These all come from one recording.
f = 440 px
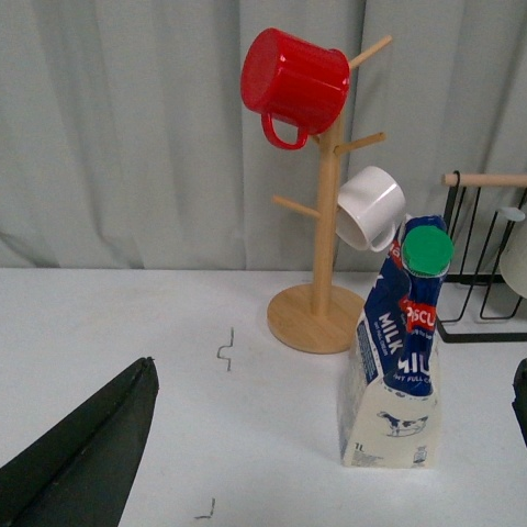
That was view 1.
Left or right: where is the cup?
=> Right
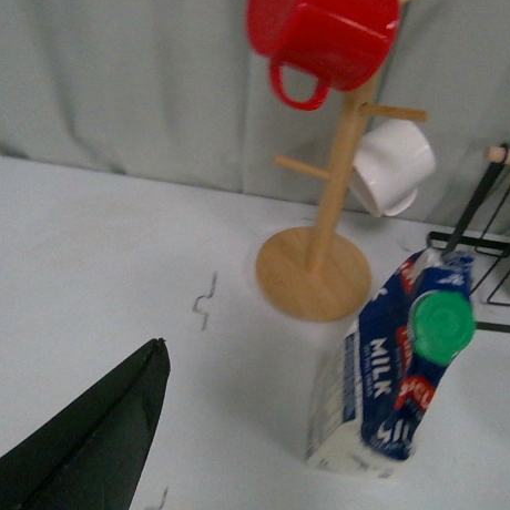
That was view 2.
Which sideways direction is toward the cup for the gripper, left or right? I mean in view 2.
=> Right
